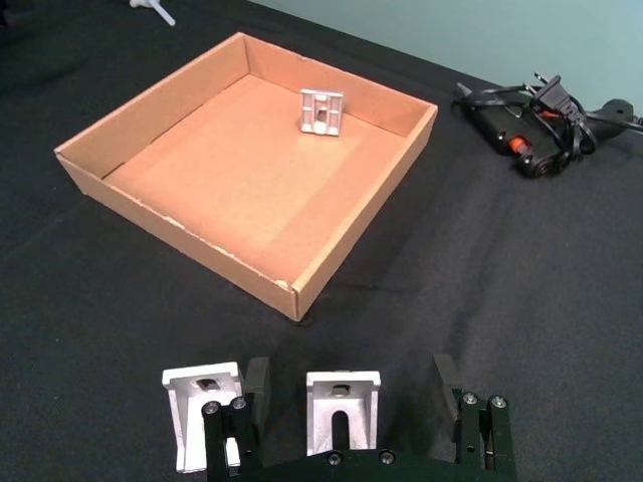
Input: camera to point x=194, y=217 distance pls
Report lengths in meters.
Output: 0.29 metres
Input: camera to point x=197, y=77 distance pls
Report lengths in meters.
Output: 0.35 metres
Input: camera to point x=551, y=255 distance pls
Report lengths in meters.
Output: 0.28 metres
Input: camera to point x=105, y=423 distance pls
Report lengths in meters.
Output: 0.21 metres
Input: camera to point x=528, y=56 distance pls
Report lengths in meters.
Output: 0.52 metres
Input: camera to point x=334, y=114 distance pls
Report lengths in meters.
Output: 0.33 metres
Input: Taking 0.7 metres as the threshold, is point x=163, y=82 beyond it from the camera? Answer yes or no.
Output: no
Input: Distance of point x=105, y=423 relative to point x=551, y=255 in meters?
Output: 0.30 metres
